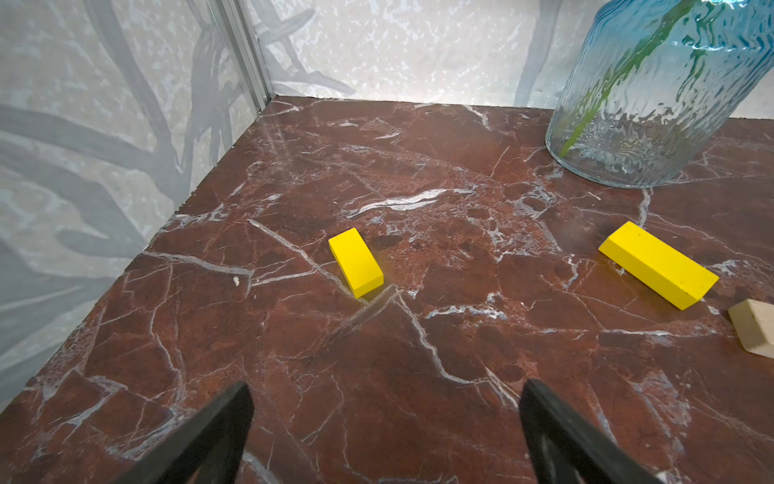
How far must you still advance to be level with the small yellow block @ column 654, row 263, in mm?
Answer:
103mm.
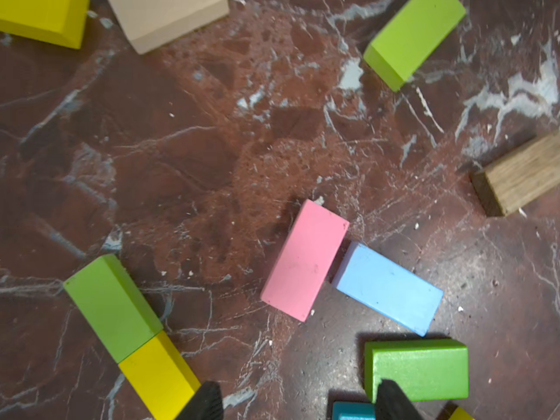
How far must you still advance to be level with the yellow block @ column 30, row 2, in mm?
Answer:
126mm.
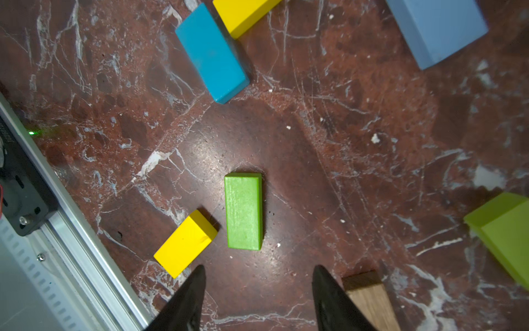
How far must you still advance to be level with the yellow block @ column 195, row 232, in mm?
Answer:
61mm.
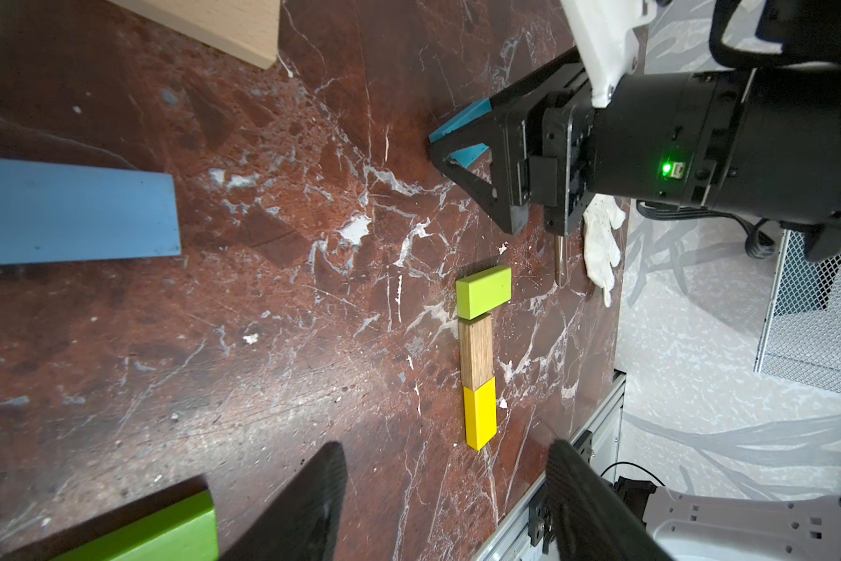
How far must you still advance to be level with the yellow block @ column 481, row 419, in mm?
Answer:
142mm.
